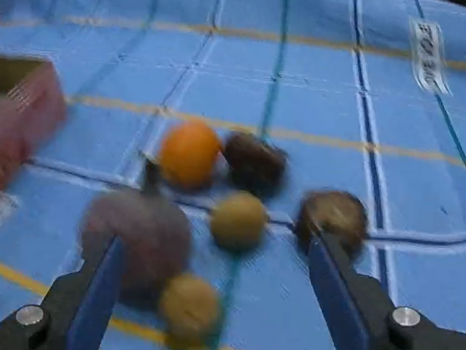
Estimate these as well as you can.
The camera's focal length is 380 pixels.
<question>please estimate depth for the dark wrinkled fruit located at <328, 211>
(A) 0.108 m
(B) 0.179 m</question>
<answer>B</answer>
<question>Edge to edge, how wide is the orange located at <191, 147>?
(A) 0.019 m
(B) 0.007 m
(C) 0.032 m
(D) 0.011 m</question>
<answer>C</answer>
<question>Where along the depth axis is the orange located at <191, 147>, counting from the camera?
(A) 0.446 m
(B) 0.212 m</question>
<answer>B</answer>
